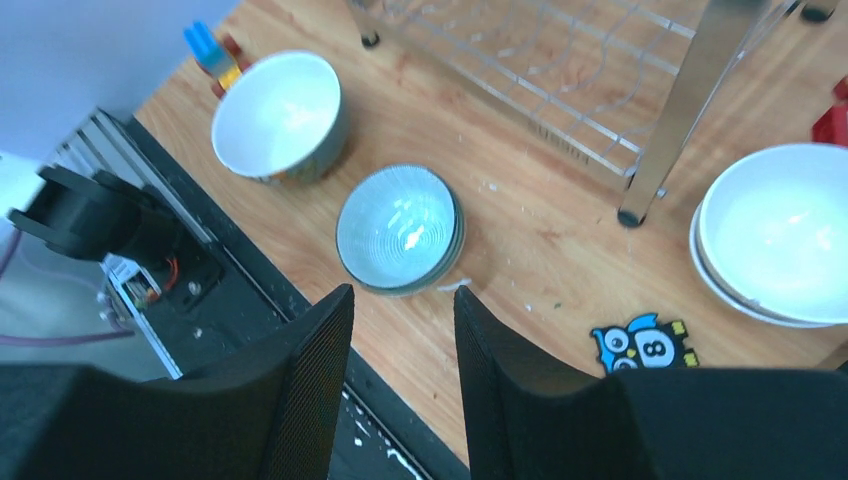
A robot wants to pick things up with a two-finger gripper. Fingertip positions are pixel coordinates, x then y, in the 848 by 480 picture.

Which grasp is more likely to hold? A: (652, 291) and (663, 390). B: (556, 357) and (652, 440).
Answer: A

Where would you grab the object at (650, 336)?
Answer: [[633, 303], [643, 376]]

